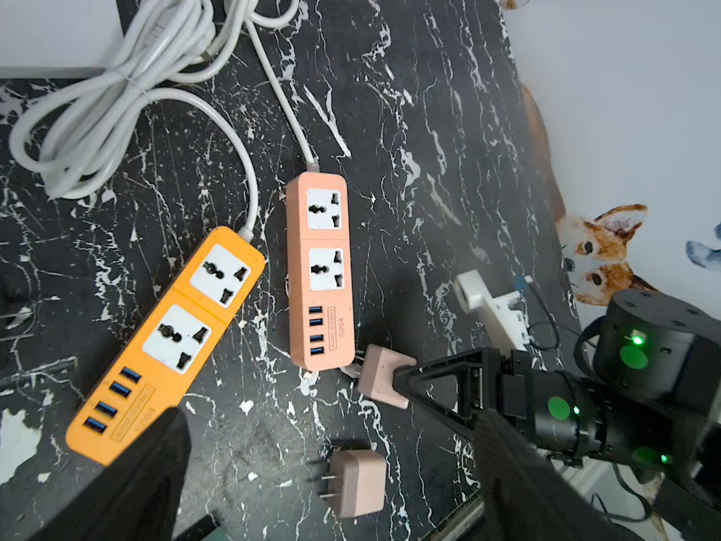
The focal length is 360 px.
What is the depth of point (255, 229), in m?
0.310
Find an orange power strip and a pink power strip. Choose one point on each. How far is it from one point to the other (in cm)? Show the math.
Orange power strip: at (168, 342), depth: about 24.0 cm
Pink power strip: at (319, 272), depth: about 30.3 cm
Offset across the image: about 10.5 cm
Depth offset = 30.3 - 24.0 = 6.3 cm
Straight-line distance = sqrt(offset across the image^2 + depth offset^2) = sqrt(10.5^2 + 6.3^2) = 12.2 cm
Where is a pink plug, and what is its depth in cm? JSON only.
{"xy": [383, 376], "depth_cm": 31.3}
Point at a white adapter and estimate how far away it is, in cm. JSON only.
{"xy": [358, 483], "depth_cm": 29.8}
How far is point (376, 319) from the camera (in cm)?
35.8
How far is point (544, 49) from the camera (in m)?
0.546
